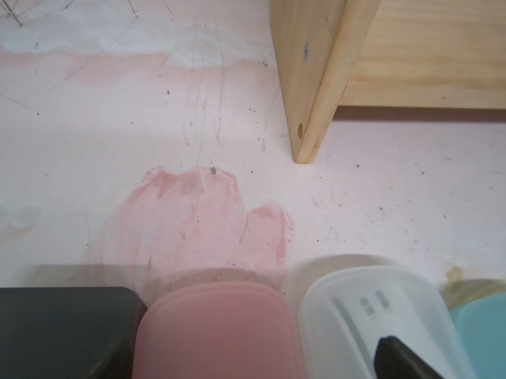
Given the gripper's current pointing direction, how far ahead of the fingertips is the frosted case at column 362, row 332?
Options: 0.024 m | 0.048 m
0.024 m
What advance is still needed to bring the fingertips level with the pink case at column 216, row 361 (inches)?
0.4 in
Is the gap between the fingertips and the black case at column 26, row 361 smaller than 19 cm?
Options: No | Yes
Yes
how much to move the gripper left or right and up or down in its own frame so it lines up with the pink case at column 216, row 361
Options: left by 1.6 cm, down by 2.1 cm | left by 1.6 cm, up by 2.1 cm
left by 1.6 cm, down by 2.1 cm
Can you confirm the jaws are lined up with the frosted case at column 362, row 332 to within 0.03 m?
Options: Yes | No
No
